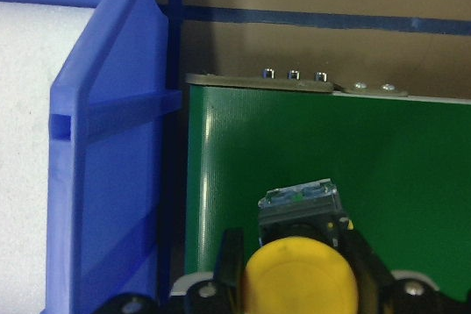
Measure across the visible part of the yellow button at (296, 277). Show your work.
Real span ≈ 3.6 cm
Endpoints: (244, 277), (354, 277)
Span in pixels = 354 - 244 = 110 px
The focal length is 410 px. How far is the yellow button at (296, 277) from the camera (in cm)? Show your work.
Distance = focal length · real span / span in pixels = 410 · 3.6 / 110 = 13.4 cm
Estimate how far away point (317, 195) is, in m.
0.187
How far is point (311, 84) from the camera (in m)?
0.214
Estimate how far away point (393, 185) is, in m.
0.215
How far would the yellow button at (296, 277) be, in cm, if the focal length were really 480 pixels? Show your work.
Distance = focal length · real span / span in pixels = 480 · 3.6 / 110 = 15.7 cm
